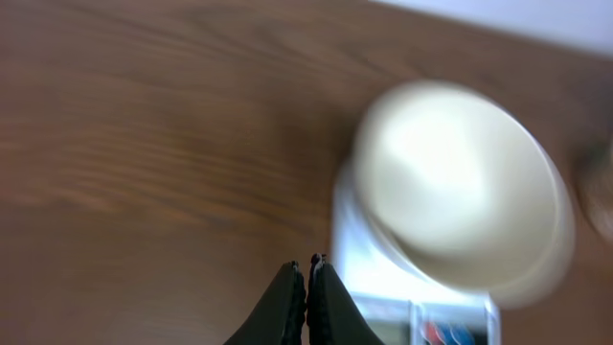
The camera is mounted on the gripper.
The depth at the spot at pixel (79,57) is 33 cm.
Along the camera's viewing axis, the spot at pixel (572,118) is 43 cm out.
Comparing how far the spot at pixel (407,273) and the spot at pixel (158,45) are from the camera, the farther is the spot at pixel (158,45).
Seen from the camera, the spot at pixel (157,293) lies at a depth of 26 cm.
The distance from the camera to the spot at pixel (117,88) is 33 cm.
The distance between the lens and the spot at pixel (403,225) is 28 cm.
The straight-line distance between the spot at pixel (157,293) and the spot at pixel (572,118) is 55 cm.
